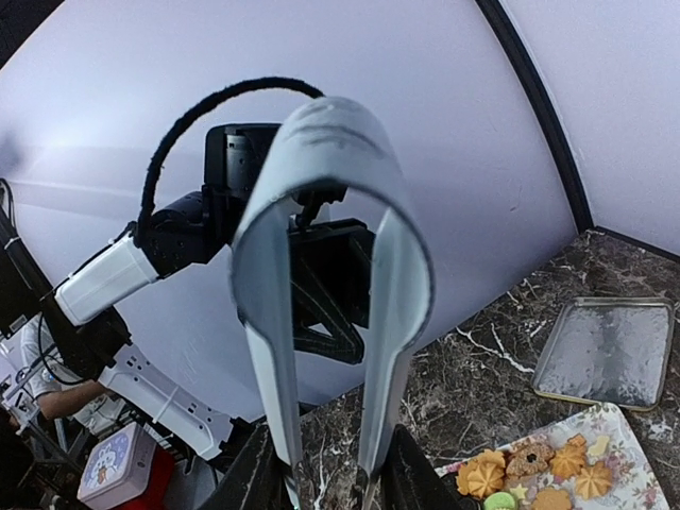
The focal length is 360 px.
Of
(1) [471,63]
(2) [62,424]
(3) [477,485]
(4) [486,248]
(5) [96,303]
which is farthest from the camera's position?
(2) [62,424]

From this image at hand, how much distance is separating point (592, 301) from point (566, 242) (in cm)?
25.1

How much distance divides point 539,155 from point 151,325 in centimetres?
82.6

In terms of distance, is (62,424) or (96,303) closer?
(96,303)

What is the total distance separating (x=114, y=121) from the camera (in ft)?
1.714

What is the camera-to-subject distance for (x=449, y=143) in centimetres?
59.4

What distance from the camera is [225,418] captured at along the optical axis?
1.555 ft

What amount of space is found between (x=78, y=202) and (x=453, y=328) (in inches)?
28.83

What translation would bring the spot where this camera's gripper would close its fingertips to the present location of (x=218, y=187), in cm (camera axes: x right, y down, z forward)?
(-9.4, -10.9, 19.7)

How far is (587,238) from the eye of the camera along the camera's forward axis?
1.943 ft

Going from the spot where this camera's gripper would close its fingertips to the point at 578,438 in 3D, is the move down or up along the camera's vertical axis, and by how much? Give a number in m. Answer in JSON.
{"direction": "down", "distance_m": 0.155}

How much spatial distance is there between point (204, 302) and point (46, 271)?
35.4cm

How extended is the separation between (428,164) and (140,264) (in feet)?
1.582

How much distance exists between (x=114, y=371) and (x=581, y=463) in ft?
1.871

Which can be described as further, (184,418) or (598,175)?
(598,175)

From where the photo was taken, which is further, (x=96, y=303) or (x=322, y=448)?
(x=322, y=448)

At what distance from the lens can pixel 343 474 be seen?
0.481 metres

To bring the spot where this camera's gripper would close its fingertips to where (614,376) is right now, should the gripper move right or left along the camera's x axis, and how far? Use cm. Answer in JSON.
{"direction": "right", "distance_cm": 35.7}

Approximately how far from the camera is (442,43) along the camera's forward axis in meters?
0.541

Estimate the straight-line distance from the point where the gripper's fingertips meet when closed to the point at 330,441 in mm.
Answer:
535

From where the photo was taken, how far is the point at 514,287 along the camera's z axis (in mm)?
623

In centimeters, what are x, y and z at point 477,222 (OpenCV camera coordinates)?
(27.4, -6.2, 63.9)

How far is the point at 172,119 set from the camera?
53.5 centimetres

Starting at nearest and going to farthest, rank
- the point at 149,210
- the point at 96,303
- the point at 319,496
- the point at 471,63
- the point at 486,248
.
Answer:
the point at 149,210
the point at 96,303
the point at 319,496
the point at 471,63
the point at 486,248

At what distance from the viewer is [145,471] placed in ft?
1.980

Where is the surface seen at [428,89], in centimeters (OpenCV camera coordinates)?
(16.8, -28.4, 56.4)

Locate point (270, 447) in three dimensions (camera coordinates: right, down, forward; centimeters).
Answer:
(-1.5, 4.8, 8.2)
